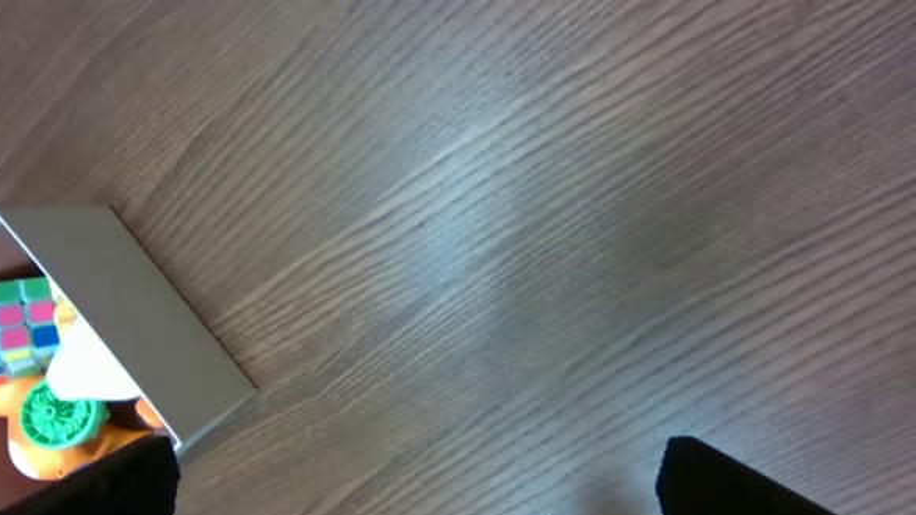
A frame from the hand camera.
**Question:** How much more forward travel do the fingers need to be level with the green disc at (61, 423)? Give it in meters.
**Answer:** About 0.215 m.

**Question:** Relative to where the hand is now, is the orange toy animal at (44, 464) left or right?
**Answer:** Left.

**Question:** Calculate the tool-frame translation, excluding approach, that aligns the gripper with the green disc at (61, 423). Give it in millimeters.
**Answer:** 255 mm to the left, then 176 mm down.

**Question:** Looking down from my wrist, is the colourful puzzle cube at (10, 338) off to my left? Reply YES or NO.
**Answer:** YES.

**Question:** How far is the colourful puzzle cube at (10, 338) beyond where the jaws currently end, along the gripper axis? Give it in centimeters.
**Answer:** About 23.7 cm.

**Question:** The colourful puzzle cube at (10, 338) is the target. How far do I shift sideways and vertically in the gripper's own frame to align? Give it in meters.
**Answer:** 0.289 m to the left, then 0.117 m down.

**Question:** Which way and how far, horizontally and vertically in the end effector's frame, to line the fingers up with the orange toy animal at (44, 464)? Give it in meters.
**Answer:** 0.277 m to the left, then 0.213 m down.

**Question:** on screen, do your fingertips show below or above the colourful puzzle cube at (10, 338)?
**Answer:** Below.

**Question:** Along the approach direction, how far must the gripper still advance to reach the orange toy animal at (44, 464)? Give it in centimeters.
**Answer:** About 21.3 cm.

